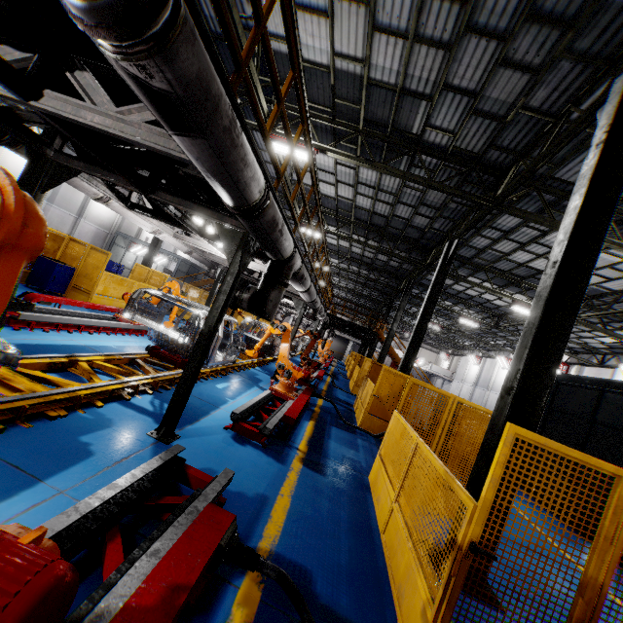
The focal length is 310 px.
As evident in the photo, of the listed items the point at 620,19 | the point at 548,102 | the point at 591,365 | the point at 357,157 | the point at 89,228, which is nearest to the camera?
the point at 620,19

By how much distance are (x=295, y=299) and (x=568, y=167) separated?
953cm

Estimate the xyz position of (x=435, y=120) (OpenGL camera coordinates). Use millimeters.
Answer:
(3493, 5383, -8766)

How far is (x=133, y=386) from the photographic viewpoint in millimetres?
5785

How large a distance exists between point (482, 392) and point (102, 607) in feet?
141

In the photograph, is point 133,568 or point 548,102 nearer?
point 133,568

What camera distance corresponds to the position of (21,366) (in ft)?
15.6

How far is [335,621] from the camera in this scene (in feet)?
9.21

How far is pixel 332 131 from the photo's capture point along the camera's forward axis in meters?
11.0

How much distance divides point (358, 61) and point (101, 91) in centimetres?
713

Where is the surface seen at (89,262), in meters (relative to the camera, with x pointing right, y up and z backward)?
(-8.61, 1.90, -12.05)

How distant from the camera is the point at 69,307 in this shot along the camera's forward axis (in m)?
10.7

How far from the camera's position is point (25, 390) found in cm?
404

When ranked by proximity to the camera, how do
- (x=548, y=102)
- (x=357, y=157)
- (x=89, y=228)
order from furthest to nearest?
(x=89, y=228)
(x=357, y=157)
(x=548, y=102)

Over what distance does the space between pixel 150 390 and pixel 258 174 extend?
16.5 ft

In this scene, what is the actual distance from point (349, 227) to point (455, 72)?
11590mm

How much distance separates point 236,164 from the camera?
2.61m

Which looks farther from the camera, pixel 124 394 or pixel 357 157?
pixel 357 157

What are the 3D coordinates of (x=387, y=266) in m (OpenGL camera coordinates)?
(5.75, 3.41, -23.44)

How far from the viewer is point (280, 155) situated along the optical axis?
39.1ft

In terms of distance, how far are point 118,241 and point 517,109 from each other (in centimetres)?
3601

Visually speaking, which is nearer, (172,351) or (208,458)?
(208,458)

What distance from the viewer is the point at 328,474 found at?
230 inches
